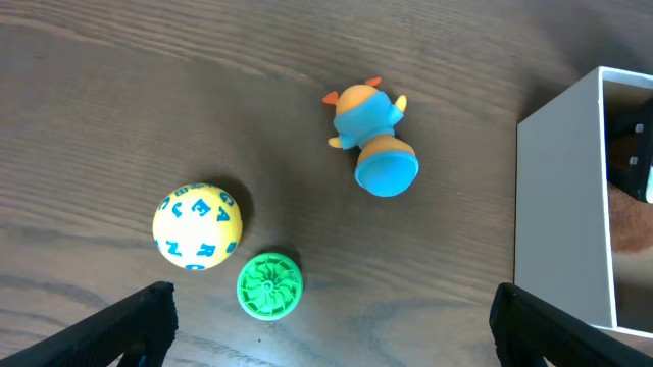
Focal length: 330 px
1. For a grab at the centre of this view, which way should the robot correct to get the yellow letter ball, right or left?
Left.
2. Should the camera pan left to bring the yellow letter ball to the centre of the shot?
Yes.
